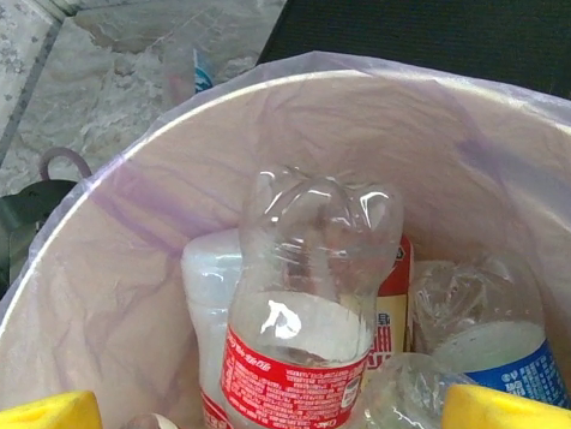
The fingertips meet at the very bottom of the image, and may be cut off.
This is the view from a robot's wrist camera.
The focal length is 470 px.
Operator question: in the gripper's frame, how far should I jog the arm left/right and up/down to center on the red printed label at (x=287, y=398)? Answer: Right: 0.3 in and down: 2.3 in.
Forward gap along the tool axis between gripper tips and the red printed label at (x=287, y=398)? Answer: Roughly 2.5 in.
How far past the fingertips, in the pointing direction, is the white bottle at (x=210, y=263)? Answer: Roughly 5.3 in.
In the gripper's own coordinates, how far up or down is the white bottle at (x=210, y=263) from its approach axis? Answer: Down: 1.6 in.
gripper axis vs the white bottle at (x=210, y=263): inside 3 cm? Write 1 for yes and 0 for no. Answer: 0
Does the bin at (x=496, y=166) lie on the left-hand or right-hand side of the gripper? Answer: Right.
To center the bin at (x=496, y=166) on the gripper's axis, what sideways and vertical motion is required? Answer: Right: 3.2 in and up: 0.9 in.
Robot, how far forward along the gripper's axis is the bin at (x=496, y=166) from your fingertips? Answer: Roughly 3.6 in.
